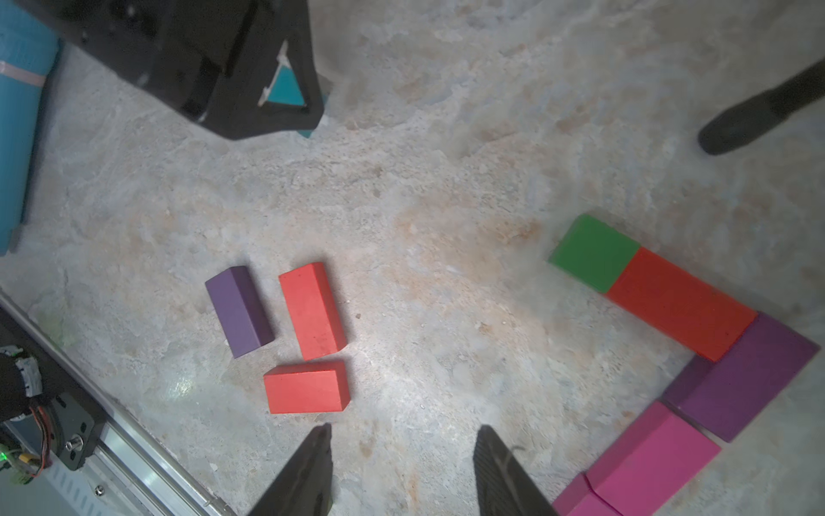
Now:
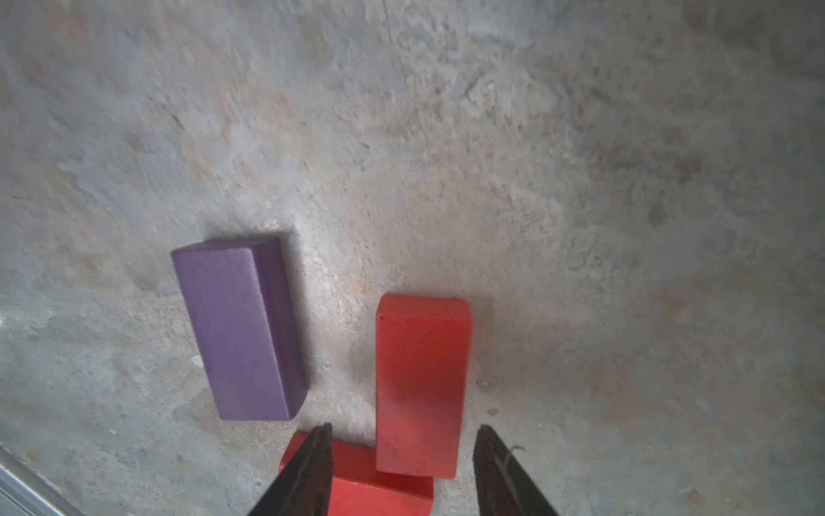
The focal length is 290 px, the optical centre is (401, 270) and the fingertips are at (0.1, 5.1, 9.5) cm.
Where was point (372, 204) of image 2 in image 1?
[274, 237]
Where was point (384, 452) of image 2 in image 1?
[304, 348]
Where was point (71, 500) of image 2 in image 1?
[182, 463]
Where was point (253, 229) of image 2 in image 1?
[234, 266]
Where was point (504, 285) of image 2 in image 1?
[334, 248]
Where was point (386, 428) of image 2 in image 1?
[301, 335]
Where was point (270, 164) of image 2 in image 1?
[236, 237]
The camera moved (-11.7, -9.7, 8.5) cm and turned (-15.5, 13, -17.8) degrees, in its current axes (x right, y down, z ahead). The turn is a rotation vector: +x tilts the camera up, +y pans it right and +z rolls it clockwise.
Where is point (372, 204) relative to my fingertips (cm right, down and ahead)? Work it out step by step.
In image 1: (274, 237)
Lens distortion: small
With the camera's turn undone = (274, 237) rotated by (15.5, -13, 17.8) degrees = (203, 82)
Parallax in x = 203 - 372 = -169 px
Pixels from centre = 203 - 401 = -198 px
Depth = (focal length · move right - pixels from centre · move ahead) / parallax = (290 · (-11.7) - (-198) · 8.5) / (-169) = (-3393 - (-1683)) / (-169) = -1710 / (-169) = 10.1 cm
Right of the camera ≈ -1.0 cm
Down from the camera ≈ -2.1 cm
From the fingertips = (right, down, depth) - fingertips = (-1.0, -2.1, 10.1) - (0.1, 5.1, 9.5) = (-1.1, -7.2, 0.6) cm
Between the fingers? no
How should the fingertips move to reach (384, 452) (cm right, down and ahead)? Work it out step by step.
In image 1: (304, 348)
Lens distortion: small
With the camera's turn undone = (304, 348) rotated by (15.5, -13, 17.8) degrees = (218, 226)
Parallax in y = 226 - 452 = -226 px
Pixels from centre = 226 - 270 = -44 px
Depth = (focal length · move down - pixels from centre · move ahead) / parallax = (290 · (-9.7) - (-44) · 8.5) / (-226) = (-2813 - (-374)) / (-226) = -2439 / (-226) = 10.8 cm
Right of the camera ≈ -0.6 cm
Down from the camera ≈ 6.3 cm
From the fingertips = (right, down, depth) - fingertips = (-0.6, 6.3, 10.8) - (0.1, 5.1, 9.5) = (-0.7, 1.2, 1.3) cm
Between the fingers? maybe
